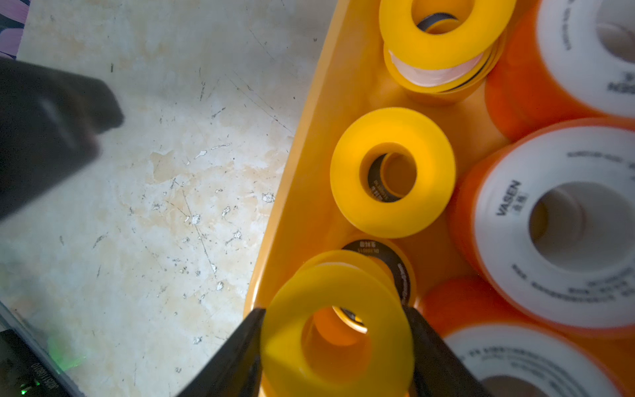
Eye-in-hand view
In a swap of the white-faced sealing tape spool seen at (585, 30) and the yellow spool seen at (391, 130), is the yellow spool seen at (391, 130)'s trip across the image toward the right or left?
Answer: Right.
To push the white-faced sealing tape spool seen at (585, 30) closer to the yellow spool seen at (391, 130), which way in the camera image should the gripper shove it, left or right?
Answer: Left.
In a NumPy image array indexed as img[row, col] with row 0 at the top, is the row index of the white-faced sealing tape spool seen at (585, 30) larger than that of the yellow spool seen at (391, 130)?
Answer: No.
